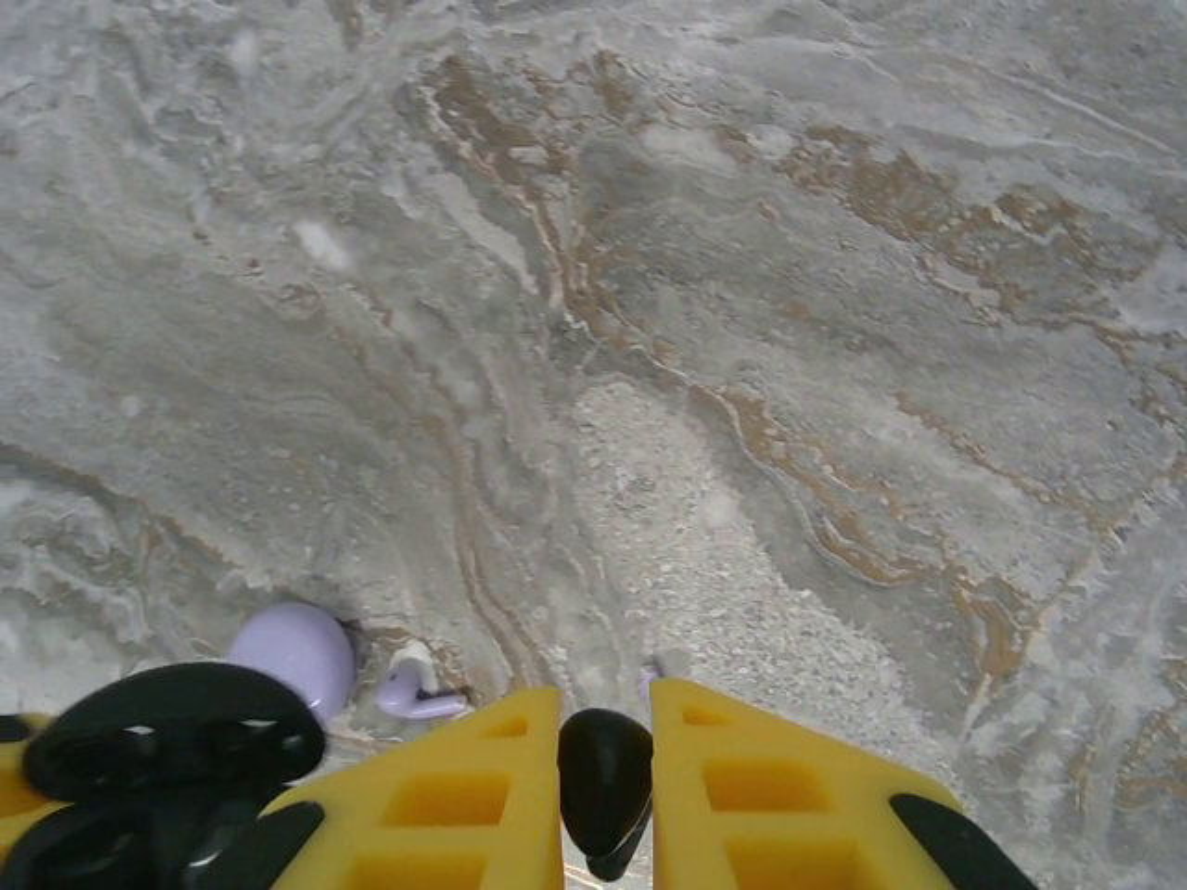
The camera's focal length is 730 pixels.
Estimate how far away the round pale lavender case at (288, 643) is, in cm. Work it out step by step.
Physical size ~ 4.6 cm
Opposite edges: (250, 619), (353, 685)
Apparent size = sqrt((353 - 250)**2 + (685 - 619)**2) = 122 px
Depth = focal length * physical size / apparent size = 730 * 4.6 / 122 = 27.5 cm
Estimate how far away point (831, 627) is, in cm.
23.5
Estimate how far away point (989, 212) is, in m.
0.24
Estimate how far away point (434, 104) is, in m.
0.30
